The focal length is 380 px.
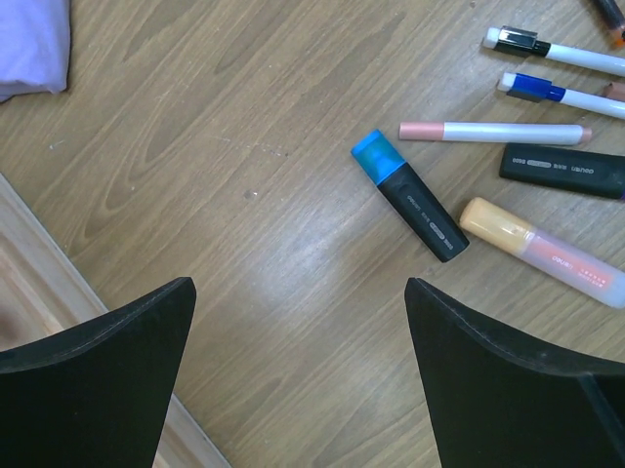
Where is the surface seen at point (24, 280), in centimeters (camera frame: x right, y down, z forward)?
(-23.1, 3.3, 30.1)

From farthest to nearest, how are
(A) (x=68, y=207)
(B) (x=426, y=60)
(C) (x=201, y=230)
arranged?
(A) (x=68, y=207) → (C) (x=201, y=230) → (B) (x=426, y=60)

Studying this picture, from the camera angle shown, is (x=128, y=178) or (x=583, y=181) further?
(x=128, y=178)

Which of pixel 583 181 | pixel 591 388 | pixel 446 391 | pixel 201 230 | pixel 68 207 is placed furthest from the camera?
pixel 68 207

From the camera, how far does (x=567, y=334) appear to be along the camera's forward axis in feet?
0.865

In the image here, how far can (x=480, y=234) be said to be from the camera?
0.847 ft

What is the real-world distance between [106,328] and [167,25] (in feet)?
1.010

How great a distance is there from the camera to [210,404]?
0.328 meters

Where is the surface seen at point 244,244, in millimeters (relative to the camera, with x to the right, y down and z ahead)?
(-57, 5, 312)

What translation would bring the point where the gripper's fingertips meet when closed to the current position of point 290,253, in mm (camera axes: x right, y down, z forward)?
(-13, -7, 155)

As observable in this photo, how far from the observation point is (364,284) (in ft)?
0.961

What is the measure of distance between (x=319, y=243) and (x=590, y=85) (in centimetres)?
21.4

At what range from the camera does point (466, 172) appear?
0.272 m

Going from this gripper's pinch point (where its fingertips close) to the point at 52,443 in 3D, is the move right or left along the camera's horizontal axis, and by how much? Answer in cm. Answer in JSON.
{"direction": "left", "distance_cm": 4.3}

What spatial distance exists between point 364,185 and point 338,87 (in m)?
0.077

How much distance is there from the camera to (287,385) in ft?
1.022

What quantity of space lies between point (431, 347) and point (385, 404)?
20.1 cm

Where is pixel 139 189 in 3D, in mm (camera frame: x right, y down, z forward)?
(-153, -43, 331)

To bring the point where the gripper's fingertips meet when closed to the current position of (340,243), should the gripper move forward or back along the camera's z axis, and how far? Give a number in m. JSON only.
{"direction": "forward", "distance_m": 0.146}

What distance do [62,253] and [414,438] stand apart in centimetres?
34.6

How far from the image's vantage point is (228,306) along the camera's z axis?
31.9 cm

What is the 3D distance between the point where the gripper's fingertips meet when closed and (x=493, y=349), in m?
0.083

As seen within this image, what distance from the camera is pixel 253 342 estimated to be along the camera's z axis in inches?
12.43

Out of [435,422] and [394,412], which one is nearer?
[435,422]

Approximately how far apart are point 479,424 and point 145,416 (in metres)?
0.088

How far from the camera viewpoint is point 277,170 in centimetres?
30.2
